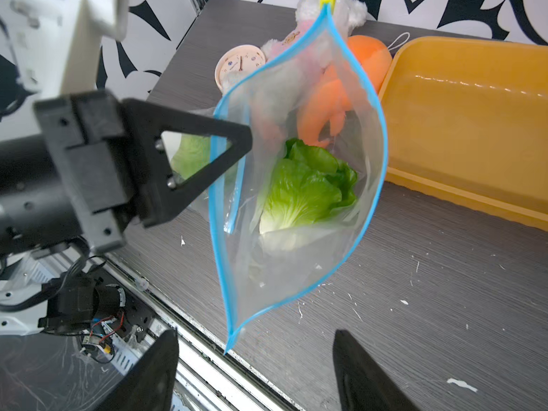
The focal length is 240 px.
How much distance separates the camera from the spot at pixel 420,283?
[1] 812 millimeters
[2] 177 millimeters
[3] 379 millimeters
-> 3
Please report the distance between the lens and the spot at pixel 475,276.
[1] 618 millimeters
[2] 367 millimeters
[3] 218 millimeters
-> 2
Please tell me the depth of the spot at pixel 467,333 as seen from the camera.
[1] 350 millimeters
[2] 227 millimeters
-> 1
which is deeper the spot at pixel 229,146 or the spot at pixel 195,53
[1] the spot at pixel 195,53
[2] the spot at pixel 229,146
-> 1
